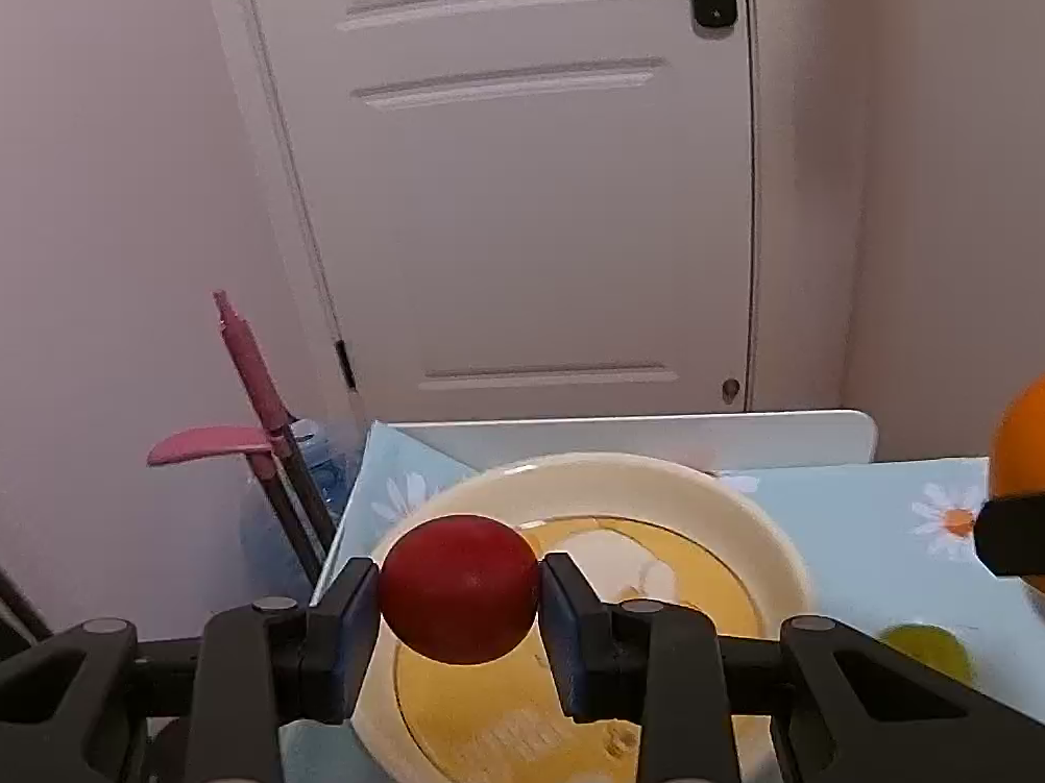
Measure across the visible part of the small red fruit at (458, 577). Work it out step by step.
Physical size ≈ 2.9 cm
Edge pixels: (458, 515), (458, 664)
Apparent size = 664 - 515 = 149 px
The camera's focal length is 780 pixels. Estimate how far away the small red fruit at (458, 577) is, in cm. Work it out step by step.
Depth = focal length * physical size / apparent size = 780 * 2.9 / 149 = 15.2 cm
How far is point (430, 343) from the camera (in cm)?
145.6
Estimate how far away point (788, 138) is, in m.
1.104
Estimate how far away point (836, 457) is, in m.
0.388
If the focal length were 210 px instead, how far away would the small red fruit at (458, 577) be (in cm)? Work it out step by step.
Depth = focal length * physical size / apparent size = 210 * 2.9 / 149 = 4.1 cm
